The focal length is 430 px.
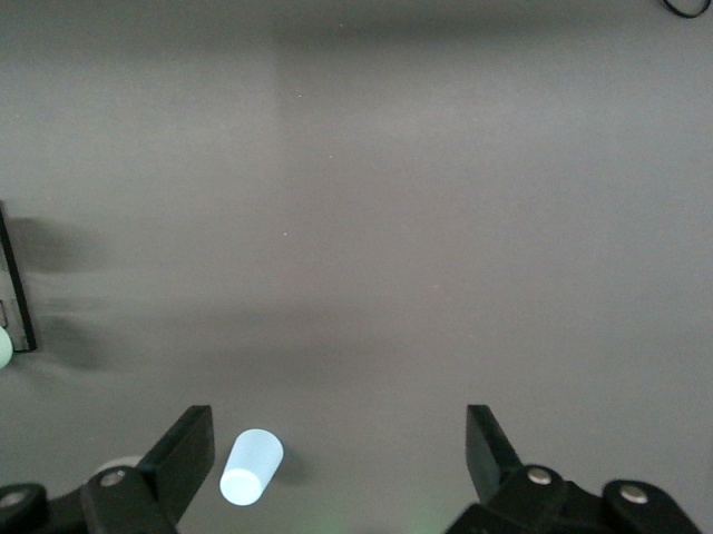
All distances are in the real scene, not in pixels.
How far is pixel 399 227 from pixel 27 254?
530 millimetres

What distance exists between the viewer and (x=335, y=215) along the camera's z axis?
574mm

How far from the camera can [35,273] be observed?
2.019ft

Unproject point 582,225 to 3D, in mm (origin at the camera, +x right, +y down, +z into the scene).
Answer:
(291, -57, 561)

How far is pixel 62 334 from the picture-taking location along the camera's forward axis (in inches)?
24.95

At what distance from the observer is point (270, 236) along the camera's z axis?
1.921ft

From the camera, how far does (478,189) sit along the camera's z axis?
1.830 ft

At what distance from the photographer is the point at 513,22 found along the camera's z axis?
0.515m

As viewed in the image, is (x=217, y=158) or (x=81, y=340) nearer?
(x=217, y=158)

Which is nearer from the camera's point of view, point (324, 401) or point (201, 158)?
point (201, 158)

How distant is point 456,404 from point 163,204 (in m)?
0.499

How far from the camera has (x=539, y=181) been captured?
55.2 cm

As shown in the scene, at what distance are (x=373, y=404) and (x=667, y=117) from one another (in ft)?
1.768

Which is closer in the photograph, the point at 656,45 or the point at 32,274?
the point at 656,45

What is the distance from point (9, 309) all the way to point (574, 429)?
2.776 feet

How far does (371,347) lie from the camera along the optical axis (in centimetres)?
61.3

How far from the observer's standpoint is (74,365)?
2.111 feet

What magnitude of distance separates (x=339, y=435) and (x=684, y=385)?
1.632 ft

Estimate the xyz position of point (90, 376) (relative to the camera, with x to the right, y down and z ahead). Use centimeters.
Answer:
(-40.6, 16.3, 64.6)

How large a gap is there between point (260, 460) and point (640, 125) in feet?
2.183

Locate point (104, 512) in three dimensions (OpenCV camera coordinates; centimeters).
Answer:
(-5.5, 5.2, 9.1)
